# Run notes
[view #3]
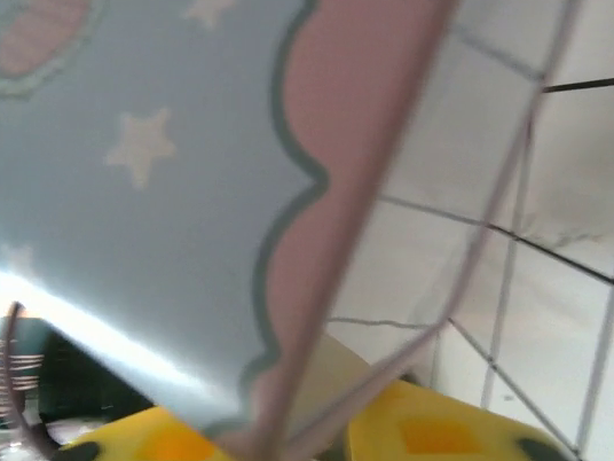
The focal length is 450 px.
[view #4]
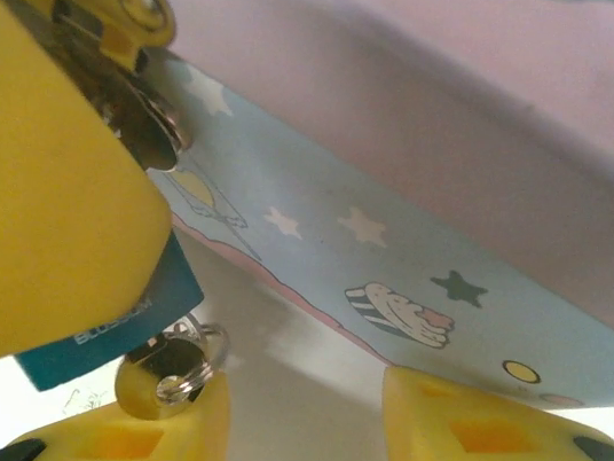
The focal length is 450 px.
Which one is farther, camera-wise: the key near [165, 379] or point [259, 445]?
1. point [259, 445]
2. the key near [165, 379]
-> 1. point [259, 445]
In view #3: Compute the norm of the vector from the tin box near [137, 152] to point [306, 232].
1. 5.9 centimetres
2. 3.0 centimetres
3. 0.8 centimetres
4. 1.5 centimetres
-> 2. 3.0 centimetres
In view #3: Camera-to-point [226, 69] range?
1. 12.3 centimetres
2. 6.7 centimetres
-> 2. 6.7 centimetres
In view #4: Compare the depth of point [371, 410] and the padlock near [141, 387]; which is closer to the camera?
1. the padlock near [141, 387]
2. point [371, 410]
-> 1. the padlock near [141, 387]
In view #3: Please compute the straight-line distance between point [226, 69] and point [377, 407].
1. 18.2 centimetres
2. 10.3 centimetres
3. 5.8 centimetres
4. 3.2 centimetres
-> 3. 5.8 centimetres
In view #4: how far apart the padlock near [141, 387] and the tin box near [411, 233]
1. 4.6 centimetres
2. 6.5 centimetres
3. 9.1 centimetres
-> 1. 4.6 centimetres
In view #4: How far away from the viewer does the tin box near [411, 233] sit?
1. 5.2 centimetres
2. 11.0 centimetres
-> 1. 5.2 centimetres
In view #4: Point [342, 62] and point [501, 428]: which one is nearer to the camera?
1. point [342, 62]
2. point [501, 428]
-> 1. point [342, 62]
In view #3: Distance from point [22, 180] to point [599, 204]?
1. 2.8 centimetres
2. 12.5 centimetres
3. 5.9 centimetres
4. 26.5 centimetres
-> 4. 26.5 centimetres
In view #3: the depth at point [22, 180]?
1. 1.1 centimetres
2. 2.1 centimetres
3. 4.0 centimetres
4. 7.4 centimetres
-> 4. 7.4 centimetres
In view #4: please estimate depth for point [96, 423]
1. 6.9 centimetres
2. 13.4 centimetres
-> 1. 6.9 centimetres
